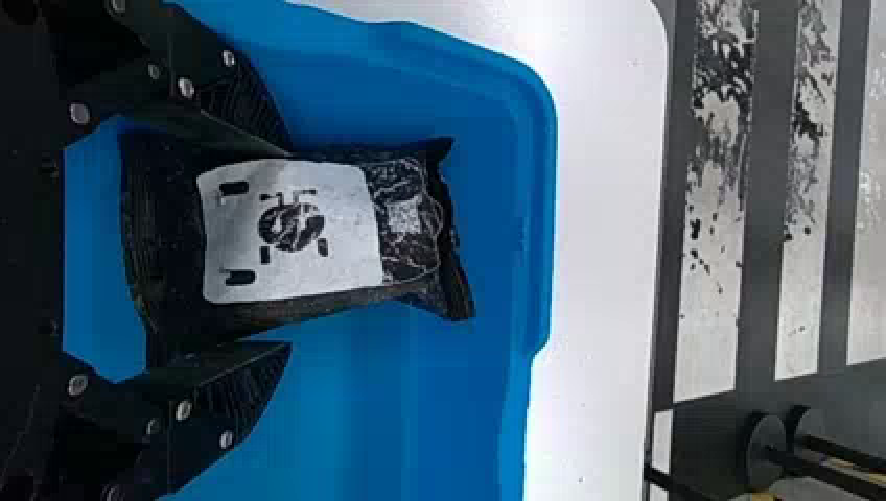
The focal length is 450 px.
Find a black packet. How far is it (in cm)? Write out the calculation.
Position in the image: (170, 236)
Edges: (126, 250), (451, 208)
Span in pixels = sqrt((451 - 126)^2 + (250 - 208)^2) = 328 px
Physical span ≈ 12.5 cm
Depth = focal length * physical span / span in pixels = 450 * 12.5 / 328 = 17.1 cm
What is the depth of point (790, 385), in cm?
206.2
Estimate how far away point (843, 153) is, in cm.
222.1
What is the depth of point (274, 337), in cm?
21.2
